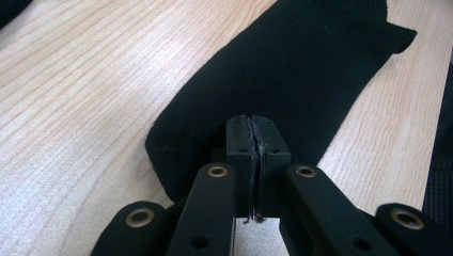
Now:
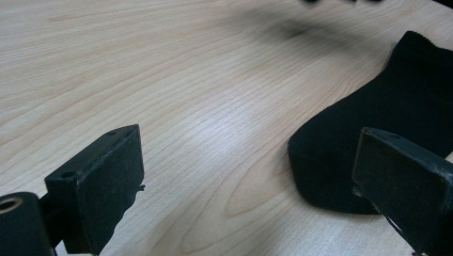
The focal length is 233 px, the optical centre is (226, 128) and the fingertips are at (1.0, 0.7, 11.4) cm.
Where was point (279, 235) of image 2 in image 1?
out of view
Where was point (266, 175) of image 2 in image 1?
[126, 180]
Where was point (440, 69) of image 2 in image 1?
out of view
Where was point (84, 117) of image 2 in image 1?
out of view
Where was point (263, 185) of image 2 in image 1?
[121, 197]
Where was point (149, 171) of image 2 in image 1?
out of view
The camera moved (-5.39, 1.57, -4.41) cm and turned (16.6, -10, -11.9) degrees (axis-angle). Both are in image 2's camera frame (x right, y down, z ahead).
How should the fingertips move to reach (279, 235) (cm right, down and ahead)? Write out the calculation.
Same point in image 1: out of view, so can't triangulate
Estimated depth ~ 12.0 cm
Right of the camera = (x - centre x) * depth / focal length = (279 - 226) * 12.0 / 233 = 2.7 cm
Down from the camera = (y - centre y) * depth / focal length = (235 - 128) * 12.0 / 233 = 5.5 cm
From the fingertips = (right, down, depth) - fingertips = (2.7, 5.5, 12.0) - (1.0, 0.7, 11.4) = (1.7, 4.8, 0.6) cm
Between the fingers? no
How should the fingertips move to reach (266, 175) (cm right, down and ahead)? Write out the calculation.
Same point in image 1: (126, 180)
Lens distortion: small
Without the rotation = (126, 180) rotated by (-16.6, 10, 11.9) degrees = (148, 232)
Shift in x = 148 - 266 = -118 px
Pixels from centre = 148 - 226 = -78 px
Depth = (focal length * move right - pixels from centre * move ahead) / shift = (233 * (-5.39) - (-78) * (-4.41)) / (-118) = (-1255.87 - 343.98) / (-118) = -1599.85 / (-118) = 13.6 cm
Right of the camera = (x - centre x) * depth / focal length = (266 - 226) * 13.6 / 233 = 2.3 cm
Down from the camera = (y - centre y) * depth / focal length = (175 - 128) * 13.6 / 233 = 2.7 cm
From the fingertips = (right, down, depth) - fingertips = (2.3, 2.7, 13.6) - (1.0, 0.7, 11.4) = (1.3, 2.0, 2.2) cm
Between the fingers? no
